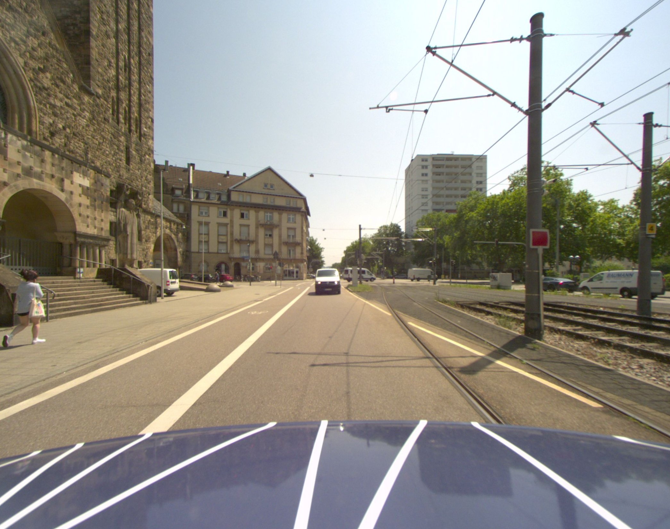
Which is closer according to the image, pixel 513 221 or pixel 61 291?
pixel 61 291

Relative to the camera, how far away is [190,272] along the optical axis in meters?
54.8

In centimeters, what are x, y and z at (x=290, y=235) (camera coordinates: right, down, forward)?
(-1021, -626, 6457)

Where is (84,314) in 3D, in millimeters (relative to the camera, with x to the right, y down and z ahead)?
(-9416, 1876, 10509)

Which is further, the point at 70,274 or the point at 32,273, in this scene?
the point at 70,274

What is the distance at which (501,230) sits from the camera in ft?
163

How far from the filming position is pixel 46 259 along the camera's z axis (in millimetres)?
14140

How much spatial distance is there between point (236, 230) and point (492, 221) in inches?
1861

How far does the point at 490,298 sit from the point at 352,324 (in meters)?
12.0

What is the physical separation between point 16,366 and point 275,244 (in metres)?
58.3

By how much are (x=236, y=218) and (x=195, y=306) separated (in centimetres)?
4760

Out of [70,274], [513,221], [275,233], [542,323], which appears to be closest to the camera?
[542,323]

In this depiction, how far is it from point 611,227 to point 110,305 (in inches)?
3299

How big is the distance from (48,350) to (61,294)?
6.89m

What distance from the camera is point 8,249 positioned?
12.9 m

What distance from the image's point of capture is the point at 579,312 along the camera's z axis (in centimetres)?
1278

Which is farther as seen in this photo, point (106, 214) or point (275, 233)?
point (275, 233)

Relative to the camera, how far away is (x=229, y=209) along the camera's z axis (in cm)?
5854

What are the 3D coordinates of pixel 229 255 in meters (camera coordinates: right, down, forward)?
(-21.43, -1.79, 58.19)

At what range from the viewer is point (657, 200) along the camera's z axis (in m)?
55.2

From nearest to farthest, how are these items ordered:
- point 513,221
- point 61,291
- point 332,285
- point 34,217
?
point 61,291
point 34,217
point 332,285
point 513,221

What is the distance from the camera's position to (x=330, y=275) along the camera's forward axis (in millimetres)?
23635

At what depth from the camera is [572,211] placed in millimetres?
54123
